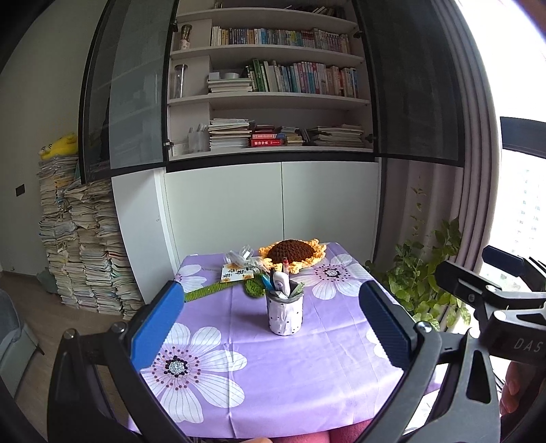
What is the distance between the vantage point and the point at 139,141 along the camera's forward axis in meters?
0.670

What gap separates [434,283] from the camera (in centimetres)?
60.8

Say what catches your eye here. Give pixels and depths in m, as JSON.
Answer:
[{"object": "small card", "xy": [235, 272], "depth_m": 0.568}, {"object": "green crocheted stem", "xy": [207, 291], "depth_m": 0.511}, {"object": "bookcase", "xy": [273, 85], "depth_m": 0.908}, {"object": "crocheted sunflower", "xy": [291, 252], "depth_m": 0.584}, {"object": "white dotted pen holder", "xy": [284, 315], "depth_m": 0.364}, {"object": "potted plant", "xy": [419, 283], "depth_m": 0.659}]

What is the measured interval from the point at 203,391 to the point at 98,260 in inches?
43.33

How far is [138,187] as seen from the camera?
744 mm

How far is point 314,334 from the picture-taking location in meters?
0.381

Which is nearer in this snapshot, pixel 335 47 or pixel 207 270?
pixel 207 270

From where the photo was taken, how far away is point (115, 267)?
0.911m

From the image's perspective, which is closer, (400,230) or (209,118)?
(209,118)

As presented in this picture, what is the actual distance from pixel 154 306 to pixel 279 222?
89.5 centimetres

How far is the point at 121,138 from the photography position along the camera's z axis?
0.647 m

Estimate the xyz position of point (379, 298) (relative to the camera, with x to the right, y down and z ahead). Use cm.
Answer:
(5.1, 3.7, 8.8)

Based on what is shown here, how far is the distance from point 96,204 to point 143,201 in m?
0.352

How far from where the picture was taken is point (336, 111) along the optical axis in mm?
1149

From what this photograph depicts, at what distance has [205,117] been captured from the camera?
85.7 centimetres

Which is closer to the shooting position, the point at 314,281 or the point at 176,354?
the point at 176,354

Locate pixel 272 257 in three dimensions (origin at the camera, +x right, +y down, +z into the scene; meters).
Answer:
(-0.005, 0.101, 0.603)

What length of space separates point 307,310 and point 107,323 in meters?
1.334
